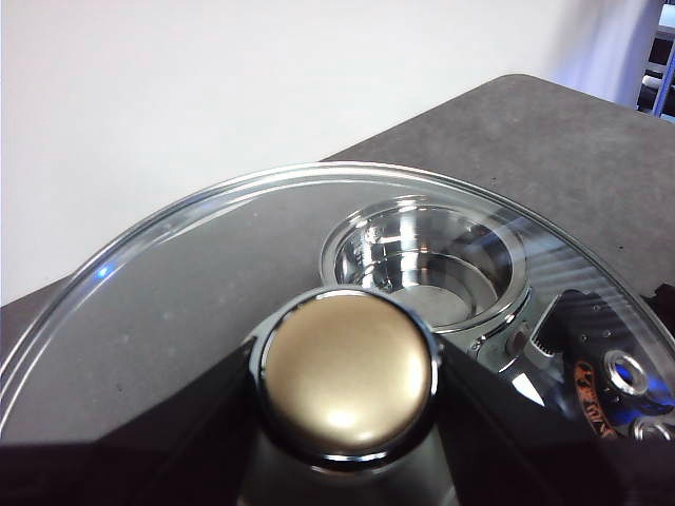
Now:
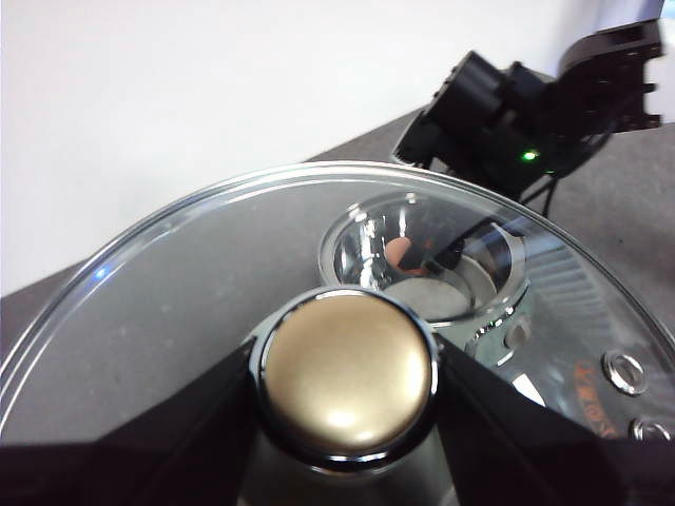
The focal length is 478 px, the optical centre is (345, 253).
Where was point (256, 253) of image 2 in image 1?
[256, 263]
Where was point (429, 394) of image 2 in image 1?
on the gripper
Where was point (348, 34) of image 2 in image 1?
[348, 42]
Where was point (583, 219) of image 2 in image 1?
[583, 226]
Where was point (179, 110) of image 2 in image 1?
[181, 117]
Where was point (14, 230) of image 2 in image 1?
[15, 237]
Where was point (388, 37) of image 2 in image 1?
[388, 45]
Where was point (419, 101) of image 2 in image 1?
[419, 108]
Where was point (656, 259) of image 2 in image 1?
[656, 266]
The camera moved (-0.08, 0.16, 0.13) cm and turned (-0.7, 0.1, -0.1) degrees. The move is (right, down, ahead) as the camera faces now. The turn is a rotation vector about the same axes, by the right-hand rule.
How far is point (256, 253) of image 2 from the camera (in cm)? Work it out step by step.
Match in image 1: (256, 263)
Lens distortion: small
With the camera's turn undone = (256, 263) rotated by (0.7, -0.1, 0.1) degrees = (255, 257)
Disparity in y = 257 − 253 = 4 px, too small to triangulate
Depth by eye ≈ 19.9 cm
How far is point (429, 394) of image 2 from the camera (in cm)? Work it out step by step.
Match in image 1: it moves with the camera, so can't triangulate
Depth by eye ≈ 10.2 cm
